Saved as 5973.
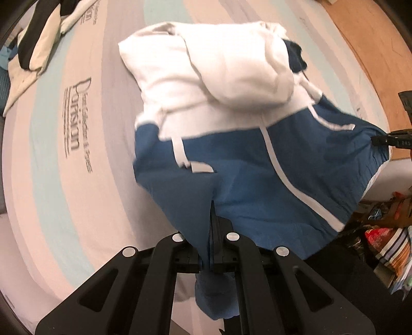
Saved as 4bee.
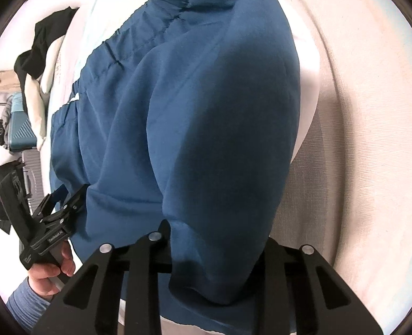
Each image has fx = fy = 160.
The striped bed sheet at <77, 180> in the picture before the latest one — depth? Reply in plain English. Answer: Close to 9.5 in.
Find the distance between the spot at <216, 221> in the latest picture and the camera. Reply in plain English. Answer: About 2.5 in from the camera.
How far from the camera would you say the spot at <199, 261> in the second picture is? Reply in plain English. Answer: 2.5 in from the camera.
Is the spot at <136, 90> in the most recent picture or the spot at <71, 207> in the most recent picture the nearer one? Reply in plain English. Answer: It's the spot at <136, 90> in the most recent picture.
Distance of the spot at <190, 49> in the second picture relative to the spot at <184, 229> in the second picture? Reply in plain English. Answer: About 4.4 in apart.
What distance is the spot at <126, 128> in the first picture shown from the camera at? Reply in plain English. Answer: The spot at <126, 128> in the first picture shown sits about 10.4 in away.
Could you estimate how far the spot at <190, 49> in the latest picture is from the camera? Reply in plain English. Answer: I'd estimate 3.6 in.
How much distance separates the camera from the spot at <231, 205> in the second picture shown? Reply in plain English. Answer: Approximately 2.5 in.
